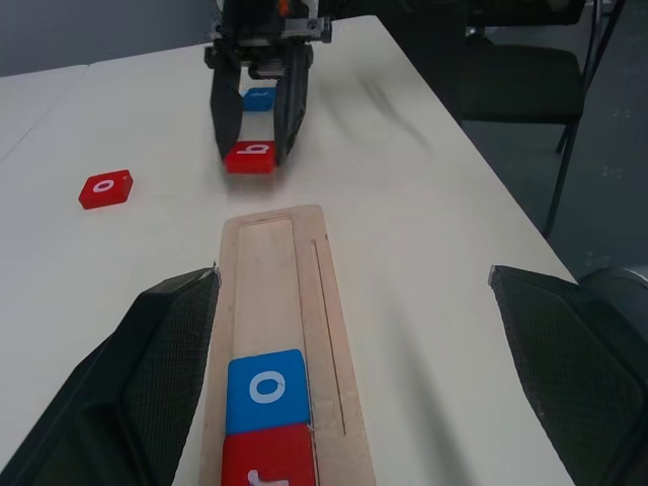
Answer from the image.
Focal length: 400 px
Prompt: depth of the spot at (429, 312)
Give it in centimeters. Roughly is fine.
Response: Roughly 18 cm from the viewpoint.

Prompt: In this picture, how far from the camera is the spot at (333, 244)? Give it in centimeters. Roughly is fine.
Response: About 22 cm.

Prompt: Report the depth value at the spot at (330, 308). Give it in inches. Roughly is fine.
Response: It's 7 in away.

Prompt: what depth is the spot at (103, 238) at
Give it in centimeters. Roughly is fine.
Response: Its depth is about 25 cm.

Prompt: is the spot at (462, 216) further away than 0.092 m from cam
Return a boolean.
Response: true

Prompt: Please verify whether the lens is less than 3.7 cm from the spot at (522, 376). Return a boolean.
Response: false

